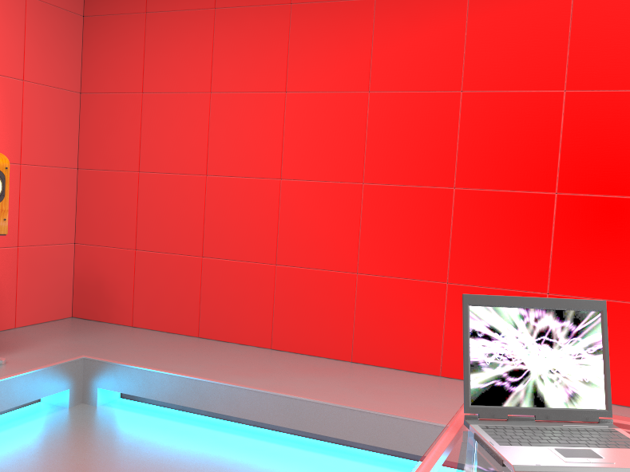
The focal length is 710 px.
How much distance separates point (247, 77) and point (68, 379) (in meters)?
1.96

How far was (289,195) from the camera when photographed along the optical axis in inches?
161

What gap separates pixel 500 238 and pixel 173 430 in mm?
1883

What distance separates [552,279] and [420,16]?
4.99 ft

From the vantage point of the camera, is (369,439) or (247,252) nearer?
(369,439)

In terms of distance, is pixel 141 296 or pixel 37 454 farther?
pixel 141 296

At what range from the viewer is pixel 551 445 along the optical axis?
1.42 metres

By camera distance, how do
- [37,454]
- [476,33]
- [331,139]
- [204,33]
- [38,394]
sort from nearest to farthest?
[37,454]
[38,394]
[476,33]
[331,139]
[204,33]

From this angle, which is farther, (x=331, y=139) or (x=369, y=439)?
(x=331, y=139)

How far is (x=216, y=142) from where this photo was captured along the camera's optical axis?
13.9ft

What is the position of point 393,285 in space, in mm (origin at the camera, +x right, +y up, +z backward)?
(424, -267, -3859)

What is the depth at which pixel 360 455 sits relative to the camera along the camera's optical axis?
10.6 ft

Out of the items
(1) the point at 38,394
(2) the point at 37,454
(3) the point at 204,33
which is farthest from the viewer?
(3) the point at 204,33

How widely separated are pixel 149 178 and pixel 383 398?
2.10 metres

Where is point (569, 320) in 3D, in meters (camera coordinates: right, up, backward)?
(0.58, -0.19, -1.62)

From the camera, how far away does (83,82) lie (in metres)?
4.62

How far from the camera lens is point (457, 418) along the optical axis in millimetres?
1618

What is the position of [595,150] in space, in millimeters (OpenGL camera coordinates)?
(1345, 412, -3454)

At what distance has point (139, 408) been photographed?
368 cm

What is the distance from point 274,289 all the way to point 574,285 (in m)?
1.63

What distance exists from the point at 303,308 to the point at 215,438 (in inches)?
39.6

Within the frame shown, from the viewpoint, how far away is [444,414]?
3104 millimetres

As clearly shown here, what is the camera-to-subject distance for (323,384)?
346 cm
